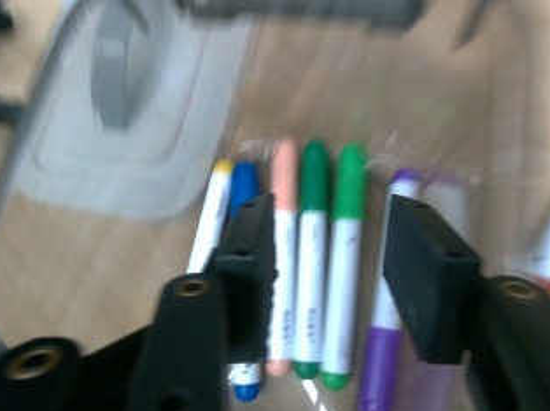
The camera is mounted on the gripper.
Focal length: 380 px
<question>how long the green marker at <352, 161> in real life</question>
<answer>13.6 centimeters</answer>
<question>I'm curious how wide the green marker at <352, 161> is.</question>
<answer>1.6 centimeters</answer>
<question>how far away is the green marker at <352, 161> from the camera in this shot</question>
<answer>22.0 centimeters</answer>
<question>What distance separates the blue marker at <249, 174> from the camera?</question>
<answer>23.9 centimeters</answer>
